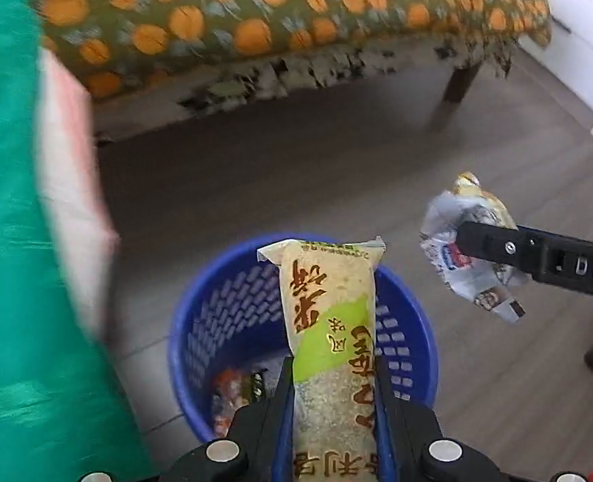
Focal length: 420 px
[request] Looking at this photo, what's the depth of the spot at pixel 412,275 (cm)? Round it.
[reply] I'd say 75 cm.
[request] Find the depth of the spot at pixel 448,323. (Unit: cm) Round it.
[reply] 71 cm from the camera.
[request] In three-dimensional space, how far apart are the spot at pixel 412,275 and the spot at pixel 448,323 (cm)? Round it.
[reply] Somewhere around 11 cm.
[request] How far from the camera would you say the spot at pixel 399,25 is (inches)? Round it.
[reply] It's roughly 23 in from the lens.
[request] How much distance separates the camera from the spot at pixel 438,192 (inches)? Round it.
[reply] Roughly 36 in from the viewpoint.
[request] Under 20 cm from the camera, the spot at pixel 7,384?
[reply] Yes
